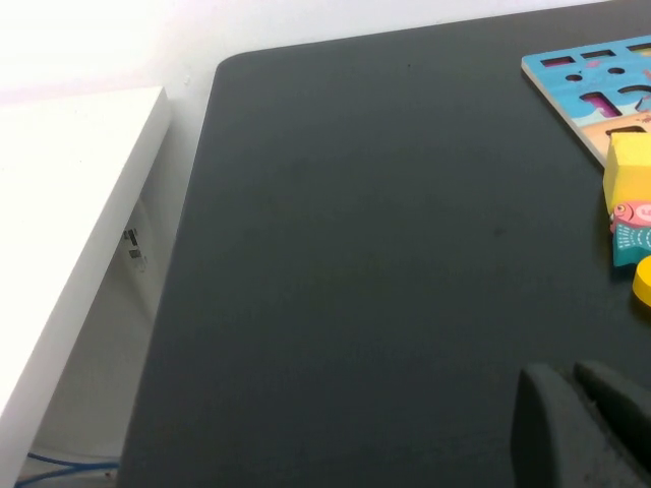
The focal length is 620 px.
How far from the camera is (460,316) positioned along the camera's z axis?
312 mm

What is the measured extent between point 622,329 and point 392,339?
4.22 inches

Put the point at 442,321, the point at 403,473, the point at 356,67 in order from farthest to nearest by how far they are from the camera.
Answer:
the point at 356,67 > the point at 442,321 > the point at 403,473

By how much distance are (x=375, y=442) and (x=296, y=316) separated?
0.088 m

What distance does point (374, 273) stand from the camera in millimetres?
345

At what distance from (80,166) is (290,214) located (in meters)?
0.224

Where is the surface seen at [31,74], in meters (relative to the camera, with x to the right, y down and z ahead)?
(-0.307, -0.182, 0.646)

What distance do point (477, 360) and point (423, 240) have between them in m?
0.095

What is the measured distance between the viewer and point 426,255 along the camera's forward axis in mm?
352

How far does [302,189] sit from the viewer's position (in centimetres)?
42.2

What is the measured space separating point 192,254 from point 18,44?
0.396 metres

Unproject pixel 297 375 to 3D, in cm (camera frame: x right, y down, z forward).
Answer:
(-1.4, 6.0, 29.5)

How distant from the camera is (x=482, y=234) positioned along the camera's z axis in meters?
0.361

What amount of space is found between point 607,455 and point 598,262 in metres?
0.273

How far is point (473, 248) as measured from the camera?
0.352 m

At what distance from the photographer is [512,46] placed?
0.567 m

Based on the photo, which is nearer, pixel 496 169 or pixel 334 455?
pixel 334 455

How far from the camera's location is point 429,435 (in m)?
0.261

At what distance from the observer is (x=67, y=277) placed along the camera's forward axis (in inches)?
15.68

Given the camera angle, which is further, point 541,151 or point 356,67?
point 356,67

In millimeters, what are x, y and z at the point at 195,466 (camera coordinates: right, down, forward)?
(-56, 91, 263)

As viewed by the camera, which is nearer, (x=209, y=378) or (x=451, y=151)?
(x=209, y=378)

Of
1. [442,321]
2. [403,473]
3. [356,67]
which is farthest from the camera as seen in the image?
[356,67]
